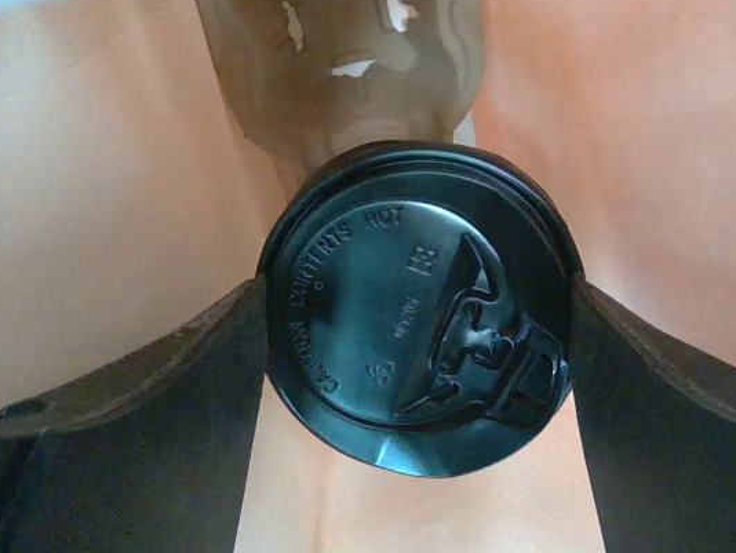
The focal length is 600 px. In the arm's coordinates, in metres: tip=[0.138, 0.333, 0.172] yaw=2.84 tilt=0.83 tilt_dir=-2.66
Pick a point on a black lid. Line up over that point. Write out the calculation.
Black lid: pixel (418, 266)
Going straight down, the gripper lands at: (419, 289)
Offset right in the image ≈ -0.005 m
Offset up in the image ≈ 0.010 m
Image right, in the arm's axes = (cos(yaw), sin(yaw)) = (cos(2.84), sin(2.84)) = (-0.955, 0.297)
Image up, in the arm's axes = (-sin(yaw), cos(yaw)) = (-0.297, -0.955)
Move = offset right · image right + offset up · image up = -0.005 · (-0.955, 0.297) + 0.010 · (-0.297, -0.955) = (0.002, -0.011) m
Target = tip + move = (0.138, 0.333) + (0.002, -0.011) = (0.140, 0.322) m
Distance to move = √(0.002² + (-0.011)²) = 0.011 m
Lined up already (within 0.02 m)? 0.011 < 0.02, so yes
